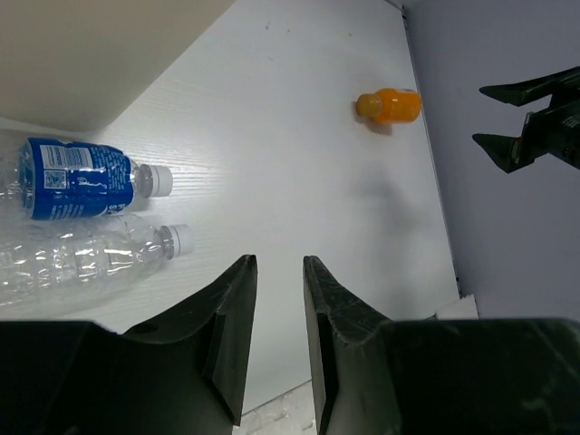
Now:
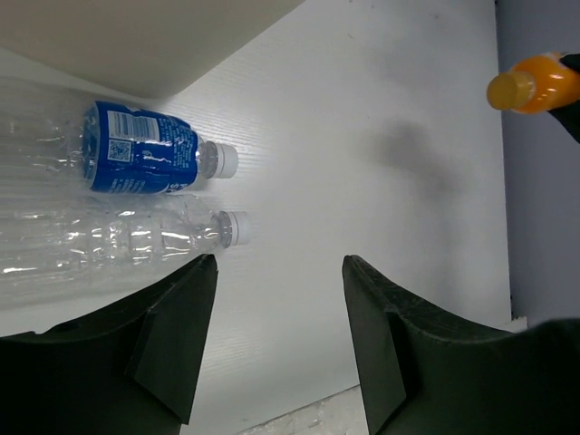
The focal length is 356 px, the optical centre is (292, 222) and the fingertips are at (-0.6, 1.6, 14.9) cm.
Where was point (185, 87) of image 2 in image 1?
[114, 118]
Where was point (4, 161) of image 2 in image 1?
out of view
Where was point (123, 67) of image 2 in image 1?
[51, 105]
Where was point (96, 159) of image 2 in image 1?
[33, 190]
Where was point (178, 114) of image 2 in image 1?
[111, 143]
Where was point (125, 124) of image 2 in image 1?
[58, 156]
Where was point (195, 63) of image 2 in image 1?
[118, 97]
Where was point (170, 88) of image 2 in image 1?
[100, 120]
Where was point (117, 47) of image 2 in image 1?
[41, 89]
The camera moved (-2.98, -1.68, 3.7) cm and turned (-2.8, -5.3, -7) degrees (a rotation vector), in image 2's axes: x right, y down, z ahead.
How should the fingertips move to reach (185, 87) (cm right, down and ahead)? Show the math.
In image 1: (114, 118)
Lens distortion: small
Corrected for the turn = (114, 118) rotated by (2.8, 5.3, 7) degrees = (165, 85)
Shift in x = 165 - 185 = -20 px
Pixels from centre = 165 - 292 = -127 px
Depth = (focal length * move right - pixels from centre * move ahead) / shift = (356 * (-2.98) - (-127) * 3.7) / (-20) = (-1060.88 - (-469.9)) / (-20) = -590.98 / (-20) = 29.5 cm
Right of the camera ≈ -9.0 cm
Down from the camera ≈ -11.3 cm
Offset = (right, down, depth) - fingertips = (-9.0, -11.3, 29.5) - (-0.6, 1.6, 14.9) = (-8.4, -12.9, 14.6) cm
If I closed now, would that point be between the fingertips? no
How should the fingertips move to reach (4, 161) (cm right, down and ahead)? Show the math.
In image 1: out of view, so can't triangulate
Depth ≈ 24.4 cm
Right of the camera ≈ -20.0 cm
Down from the camera ≈ -4.2 cm
Offset = (right, down, depth) - fingertips = (-20.0, -4.2, 24.4) - (-0.6, 1.6, 14.9) = (-19.4, -5.8, 9.5) cm
If I closed now, would that point be between the fingertips? no
